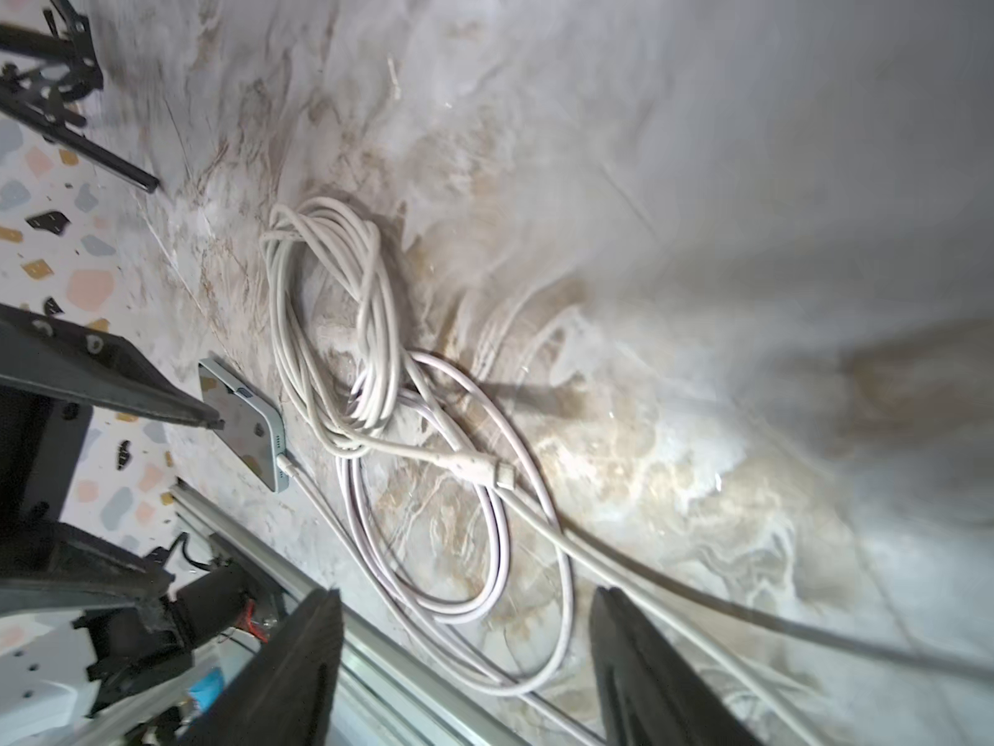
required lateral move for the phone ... left
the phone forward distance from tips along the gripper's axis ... 23.3 cm
